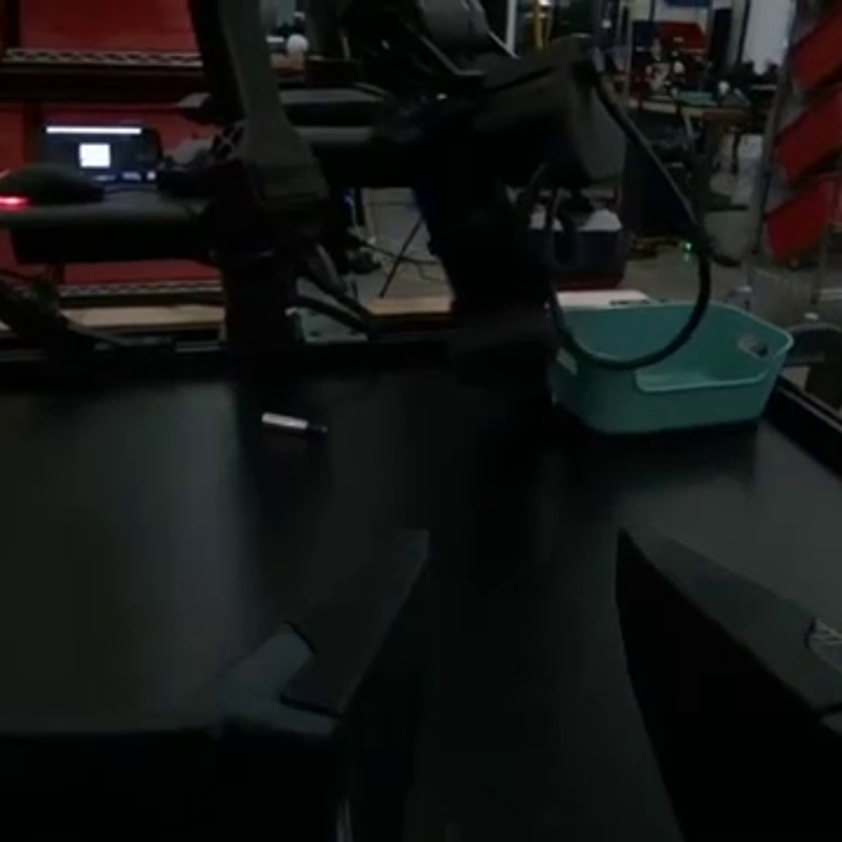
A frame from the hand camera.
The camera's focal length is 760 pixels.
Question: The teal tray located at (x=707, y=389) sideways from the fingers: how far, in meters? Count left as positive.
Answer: -0.160

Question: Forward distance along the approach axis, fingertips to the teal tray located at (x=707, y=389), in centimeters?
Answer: 38.2

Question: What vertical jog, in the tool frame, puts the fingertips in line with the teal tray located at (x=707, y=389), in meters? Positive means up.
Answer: -0.098

